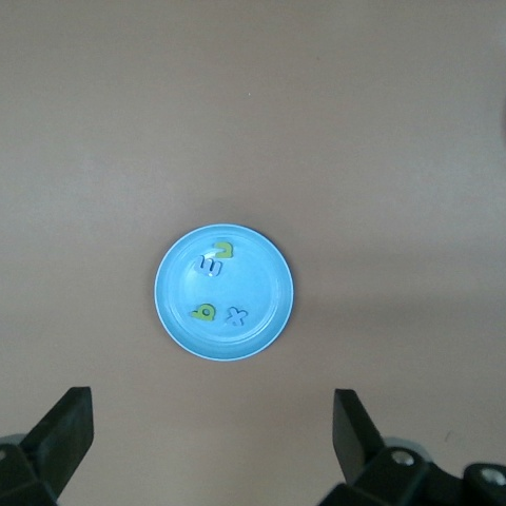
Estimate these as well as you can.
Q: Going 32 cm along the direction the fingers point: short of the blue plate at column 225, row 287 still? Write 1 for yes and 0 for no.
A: 1
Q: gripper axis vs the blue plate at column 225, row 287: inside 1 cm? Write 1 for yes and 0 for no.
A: 0
